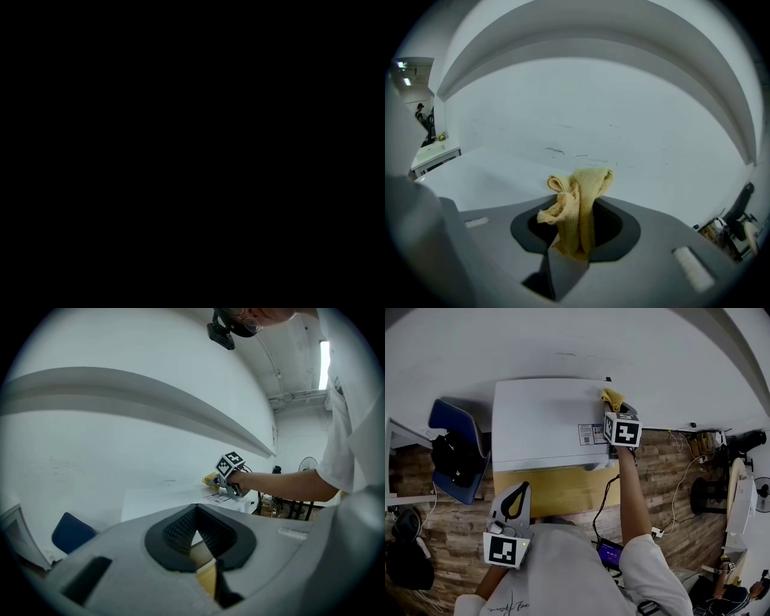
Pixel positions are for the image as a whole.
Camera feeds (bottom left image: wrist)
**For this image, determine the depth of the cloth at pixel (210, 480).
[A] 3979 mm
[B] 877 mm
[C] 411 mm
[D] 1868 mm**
C

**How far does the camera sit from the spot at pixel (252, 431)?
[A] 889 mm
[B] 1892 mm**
A

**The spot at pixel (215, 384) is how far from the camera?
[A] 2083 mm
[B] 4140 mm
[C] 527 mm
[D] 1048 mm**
C

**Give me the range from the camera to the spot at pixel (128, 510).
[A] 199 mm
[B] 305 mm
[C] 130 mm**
A

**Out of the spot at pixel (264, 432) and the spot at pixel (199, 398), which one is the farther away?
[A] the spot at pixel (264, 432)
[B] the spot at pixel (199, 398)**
A

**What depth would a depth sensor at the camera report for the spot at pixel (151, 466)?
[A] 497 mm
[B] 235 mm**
A

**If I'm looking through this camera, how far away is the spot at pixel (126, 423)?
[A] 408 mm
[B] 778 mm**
A

